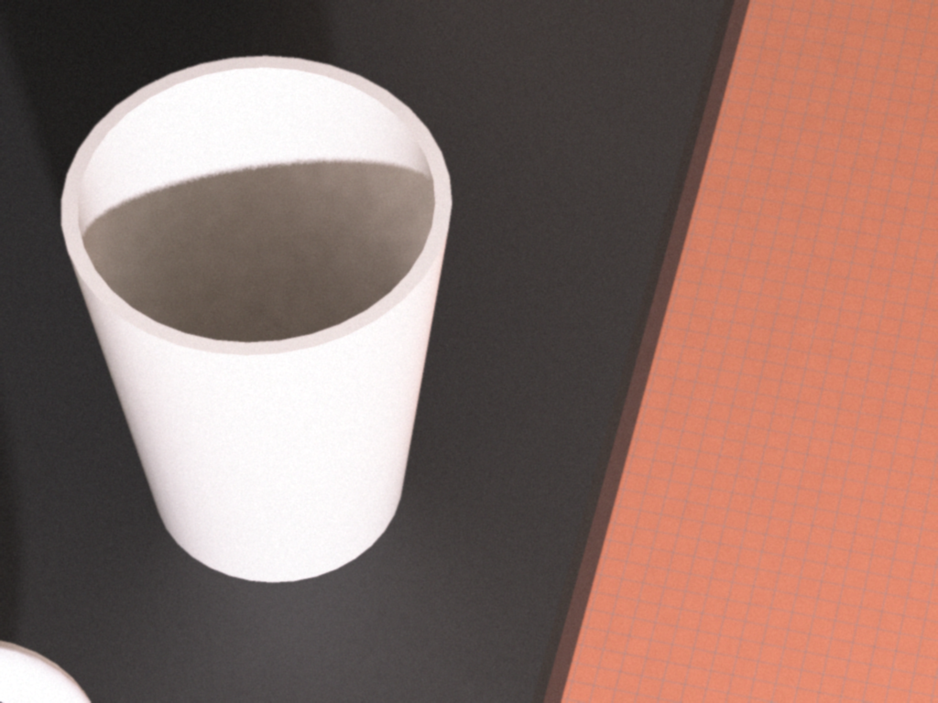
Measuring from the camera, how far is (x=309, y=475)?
0.733 metres

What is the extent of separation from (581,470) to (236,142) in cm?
10.1

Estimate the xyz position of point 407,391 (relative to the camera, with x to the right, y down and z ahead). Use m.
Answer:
(-0.012, 0.008, 0.734)

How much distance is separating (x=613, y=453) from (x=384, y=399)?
83 mm

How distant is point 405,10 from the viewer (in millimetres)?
862

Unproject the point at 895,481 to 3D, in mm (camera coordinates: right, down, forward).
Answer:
(177, 54, 1599)

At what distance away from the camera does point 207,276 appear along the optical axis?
76.8 centimetres

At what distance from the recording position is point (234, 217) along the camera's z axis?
760mm

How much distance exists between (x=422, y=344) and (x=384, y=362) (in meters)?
0.018

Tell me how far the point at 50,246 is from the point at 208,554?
9.2 centimetres

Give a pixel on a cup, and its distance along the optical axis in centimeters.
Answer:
[260, 255], 76.9 centimeters

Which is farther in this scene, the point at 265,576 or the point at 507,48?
the point at 507,48

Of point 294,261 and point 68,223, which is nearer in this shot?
point 68,223

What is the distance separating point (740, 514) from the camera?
158.9cm

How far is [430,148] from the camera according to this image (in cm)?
72.2

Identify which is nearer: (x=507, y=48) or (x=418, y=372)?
(x=418, y=372)

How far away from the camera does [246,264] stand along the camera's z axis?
0.770 m

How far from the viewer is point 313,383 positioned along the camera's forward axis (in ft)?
2.309
